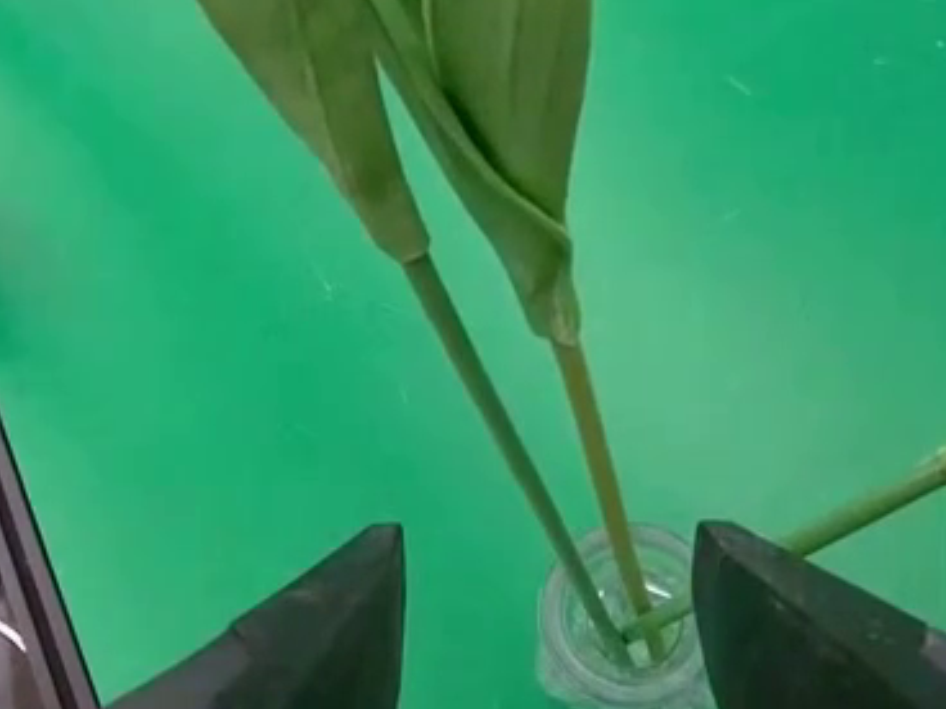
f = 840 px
Report the distance the green stem at column 839, row 517 lies ahead of the fingertips along the gripper's heading. Round it.
=> ~14 centimetres
How far should the hand move laterally to line up with the green stem at column 839, row 517? Round it.
=> 11 centimetres right
